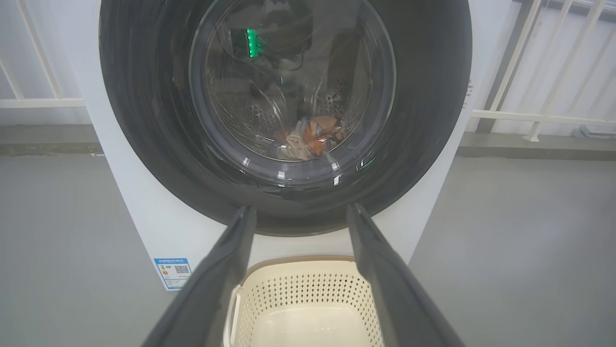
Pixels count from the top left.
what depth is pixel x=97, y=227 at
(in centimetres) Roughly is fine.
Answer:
71 centimetres
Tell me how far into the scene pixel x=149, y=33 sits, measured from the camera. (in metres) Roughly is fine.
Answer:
0.26 metres
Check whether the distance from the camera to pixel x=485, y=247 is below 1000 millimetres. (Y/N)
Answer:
Y
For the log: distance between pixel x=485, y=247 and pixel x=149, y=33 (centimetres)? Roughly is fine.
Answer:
96 centimetres
